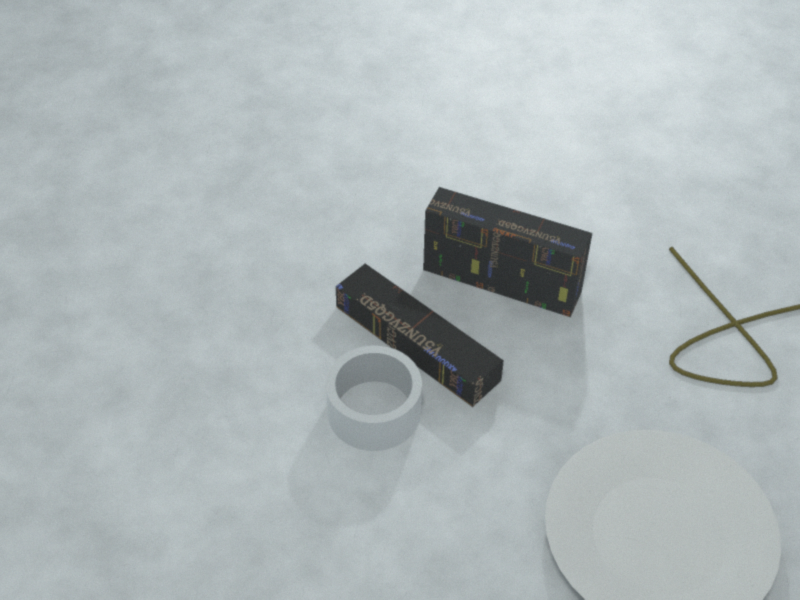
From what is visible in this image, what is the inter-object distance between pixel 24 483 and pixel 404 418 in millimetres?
371

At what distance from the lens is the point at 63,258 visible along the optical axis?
137.1 centimetres

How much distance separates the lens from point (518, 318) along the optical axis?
1.32m

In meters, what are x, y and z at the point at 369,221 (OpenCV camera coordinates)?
(-0.035, -0.090, 1.412)

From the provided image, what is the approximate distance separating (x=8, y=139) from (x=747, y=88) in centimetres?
93.0

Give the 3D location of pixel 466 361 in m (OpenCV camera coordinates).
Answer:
(0.067, 0.062, 1.235)

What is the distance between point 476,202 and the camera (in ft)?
4.26

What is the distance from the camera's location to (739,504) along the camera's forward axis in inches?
45.58

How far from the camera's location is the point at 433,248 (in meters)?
1.33

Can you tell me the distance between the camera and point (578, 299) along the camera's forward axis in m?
1.34

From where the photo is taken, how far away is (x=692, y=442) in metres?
1.20

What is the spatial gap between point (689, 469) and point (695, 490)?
0.02 meters

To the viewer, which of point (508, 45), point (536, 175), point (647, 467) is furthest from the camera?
point (508, 45)

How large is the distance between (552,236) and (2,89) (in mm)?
752

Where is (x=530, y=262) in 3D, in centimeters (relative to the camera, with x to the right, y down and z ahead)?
(13.7, -3.9, 128.3)

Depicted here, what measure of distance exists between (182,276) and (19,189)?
247 mm

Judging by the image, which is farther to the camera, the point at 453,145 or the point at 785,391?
the point at 453,145

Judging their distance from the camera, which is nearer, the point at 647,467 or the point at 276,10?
the point at 647,467

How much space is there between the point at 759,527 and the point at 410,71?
751mm

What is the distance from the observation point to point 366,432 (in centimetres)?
118.4

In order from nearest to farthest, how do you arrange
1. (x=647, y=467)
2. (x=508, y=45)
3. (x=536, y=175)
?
(x=647, y=467) → (x=536, y=175) → (x=508, y=45)

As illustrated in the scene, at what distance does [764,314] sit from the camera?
1.32m
